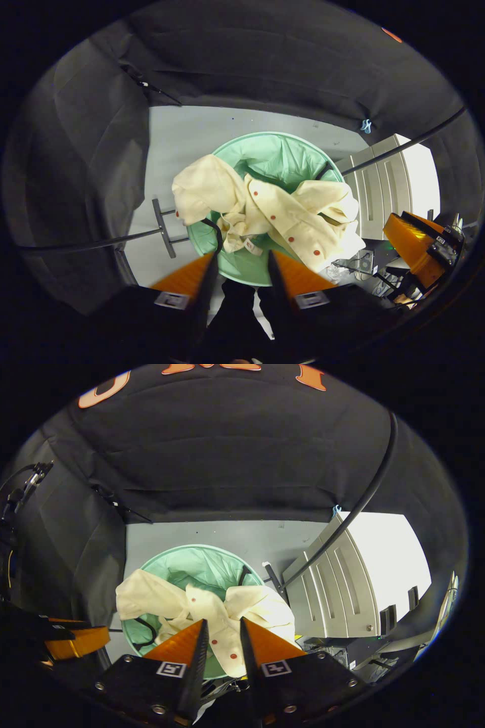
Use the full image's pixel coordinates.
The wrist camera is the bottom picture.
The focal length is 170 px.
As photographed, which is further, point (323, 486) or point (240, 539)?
point (240, 539)

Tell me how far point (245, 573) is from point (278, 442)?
635mm

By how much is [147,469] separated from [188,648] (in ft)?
2.604

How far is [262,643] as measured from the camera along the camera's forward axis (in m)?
0.097

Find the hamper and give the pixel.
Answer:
(194, 549)

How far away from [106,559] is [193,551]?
0.708 m

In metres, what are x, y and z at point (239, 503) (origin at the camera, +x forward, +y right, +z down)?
(0.910, -0.012, -0.277)

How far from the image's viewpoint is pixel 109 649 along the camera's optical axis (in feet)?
1.592

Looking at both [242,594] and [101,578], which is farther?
[101,578]

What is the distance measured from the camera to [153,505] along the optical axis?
0.790m

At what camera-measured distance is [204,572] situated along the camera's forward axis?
53.7 cm

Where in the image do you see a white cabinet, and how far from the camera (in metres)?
(351, 576), 0.394 metres

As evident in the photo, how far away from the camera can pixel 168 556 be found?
1.509 ft

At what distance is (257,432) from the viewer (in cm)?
51.7

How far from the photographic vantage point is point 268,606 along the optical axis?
33.5cm

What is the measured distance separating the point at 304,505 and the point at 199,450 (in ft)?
2.389

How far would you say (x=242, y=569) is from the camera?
1.412 feet

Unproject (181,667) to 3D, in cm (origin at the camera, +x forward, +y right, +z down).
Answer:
(5.8, -2.9, 7.3)
